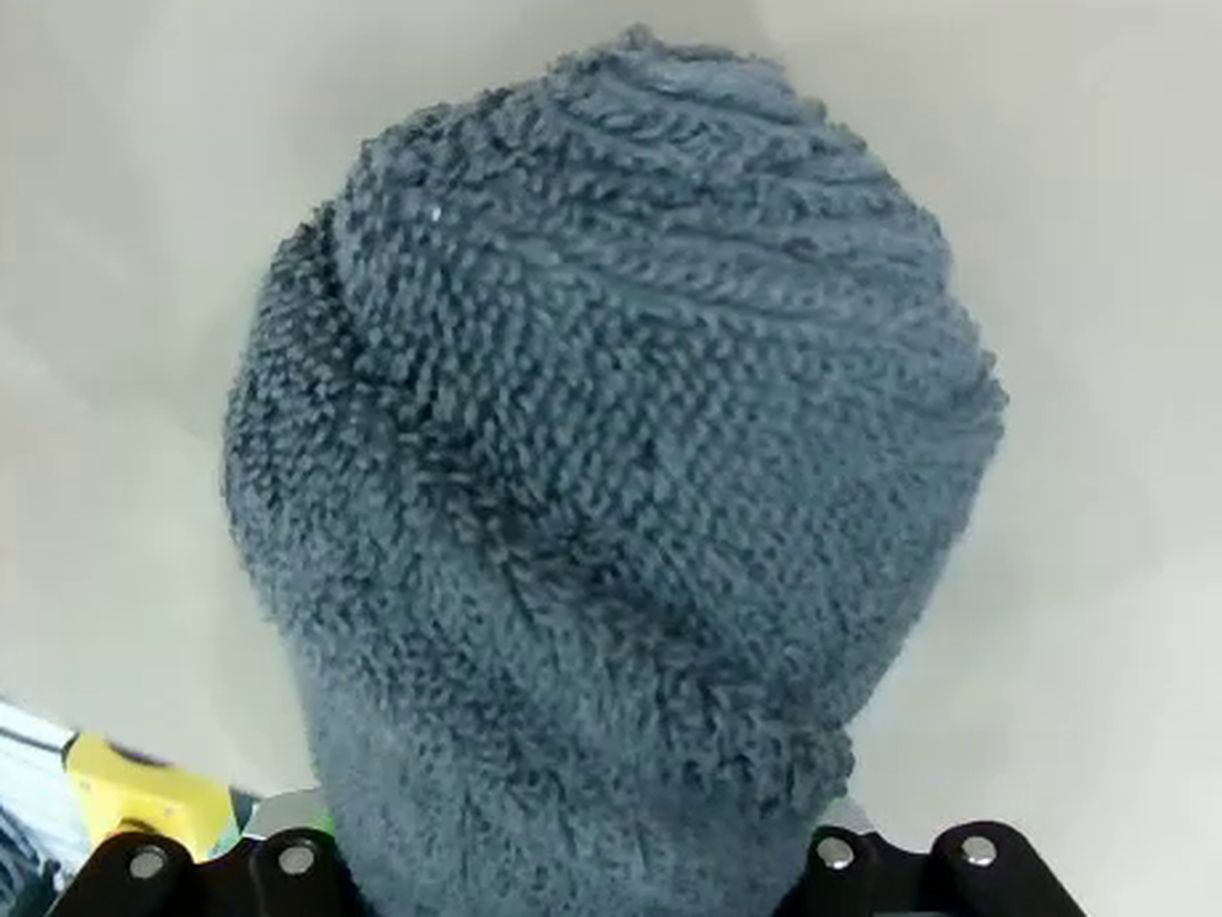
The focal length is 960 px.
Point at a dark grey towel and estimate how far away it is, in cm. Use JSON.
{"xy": [612, 527], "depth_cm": 8.3}
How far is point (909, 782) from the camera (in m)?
0.191
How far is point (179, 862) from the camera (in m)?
0.101
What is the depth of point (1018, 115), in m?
0.116
